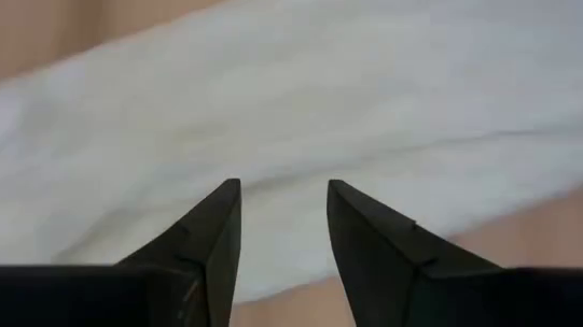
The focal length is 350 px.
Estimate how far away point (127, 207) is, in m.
0.226
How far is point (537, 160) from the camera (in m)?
0.244
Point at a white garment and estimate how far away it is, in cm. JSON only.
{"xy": [394, 74], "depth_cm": 24.2}
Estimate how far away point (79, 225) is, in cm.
22.3
